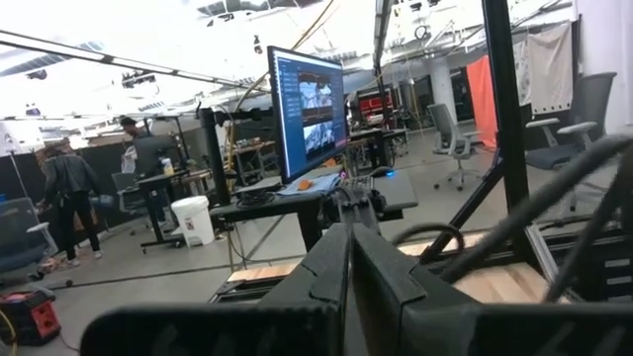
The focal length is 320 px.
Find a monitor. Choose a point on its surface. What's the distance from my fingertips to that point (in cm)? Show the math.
Where the fingertips would meet: at (349, 237), depth ~ 11.0 cm
Monitor: at (307, 77), depth ~ 117.1 cm
Forward = object depth - fingertip depth = 117.1 - 11.0 = 106.1 cm
Right of the fingertips ~ -5.5 cm
Down from the fingertips ~ -39.7 cm
Total distance = sqrt(forward**2 + right**2 + down**2) = sqrt(106.1**2 + (-5.5)**2 + (-39.7)**2) = 113.4 cm
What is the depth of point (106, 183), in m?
4.672
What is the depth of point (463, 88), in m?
5.158
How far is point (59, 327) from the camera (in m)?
2.597
